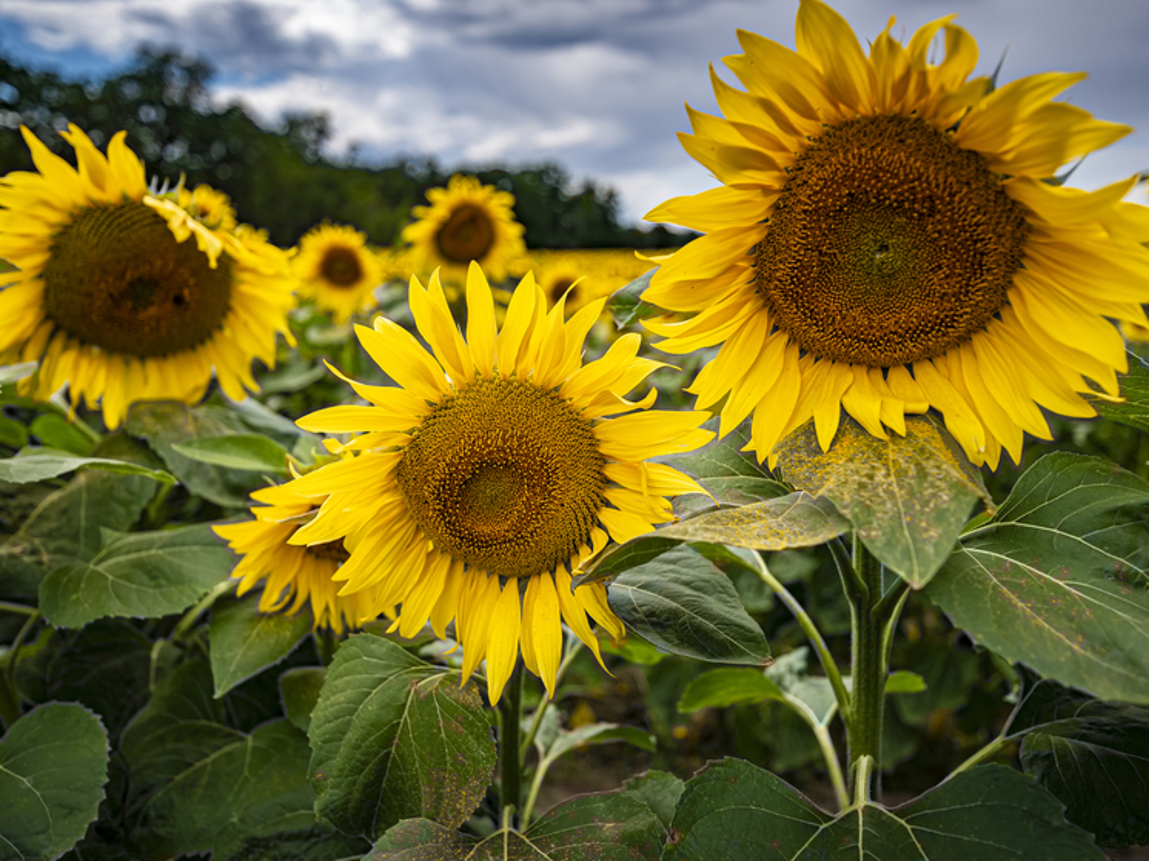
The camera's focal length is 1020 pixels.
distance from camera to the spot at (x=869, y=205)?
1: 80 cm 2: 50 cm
2
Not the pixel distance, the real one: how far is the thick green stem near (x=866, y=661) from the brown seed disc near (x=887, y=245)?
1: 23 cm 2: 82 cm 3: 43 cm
1
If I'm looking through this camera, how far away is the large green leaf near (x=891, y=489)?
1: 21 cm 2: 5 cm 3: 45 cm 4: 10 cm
3
